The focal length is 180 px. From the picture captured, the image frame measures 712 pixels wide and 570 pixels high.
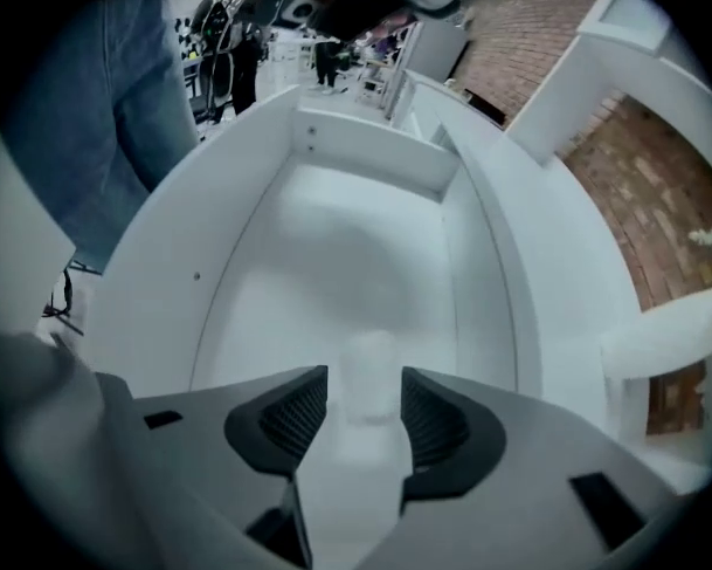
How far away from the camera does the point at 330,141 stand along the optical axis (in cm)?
23.7

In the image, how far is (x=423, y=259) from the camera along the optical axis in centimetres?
22.7

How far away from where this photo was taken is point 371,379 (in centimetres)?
16.4

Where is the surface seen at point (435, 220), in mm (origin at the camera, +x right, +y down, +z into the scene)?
(128, -104, 260)

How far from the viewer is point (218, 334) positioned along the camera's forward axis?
0.482ft

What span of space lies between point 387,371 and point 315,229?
0.180 meters

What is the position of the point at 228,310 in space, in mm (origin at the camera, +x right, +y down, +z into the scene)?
(-128, 27, 157)

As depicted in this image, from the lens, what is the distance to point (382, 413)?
154mm

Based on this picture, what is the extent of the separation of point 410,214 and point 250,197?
0.222 metres

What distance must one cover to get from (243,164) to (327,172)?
13.6cm

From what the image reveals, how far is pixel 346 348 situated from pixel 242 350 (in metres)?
0.101

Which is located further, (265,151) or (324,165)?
(324,165)

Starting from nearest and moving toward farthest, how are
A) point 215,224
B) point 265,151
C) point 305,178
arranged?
point 215,224
point 265,151
point 305,178

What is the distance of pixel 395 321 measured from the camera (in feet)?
0.625

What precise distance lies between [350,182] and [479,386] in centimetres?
28.5

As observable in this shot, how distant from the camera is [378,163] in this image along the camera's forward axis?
0.262m

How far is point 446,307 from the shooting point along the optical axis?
0.689 ft

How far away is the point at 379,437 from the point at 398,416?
28 mm

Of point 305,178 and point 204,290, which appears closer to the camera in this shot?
point 204,290

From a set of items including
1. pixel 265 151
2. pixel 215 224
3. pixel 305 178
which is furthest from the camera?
pixel 305 178

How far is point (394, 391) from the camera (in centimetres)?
16.4

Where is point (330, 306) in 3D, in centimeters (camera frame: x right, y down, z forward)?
(-2.7, 2.2, 18.1)

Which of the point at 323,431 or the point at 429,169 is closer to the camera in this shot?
the point at 323,431
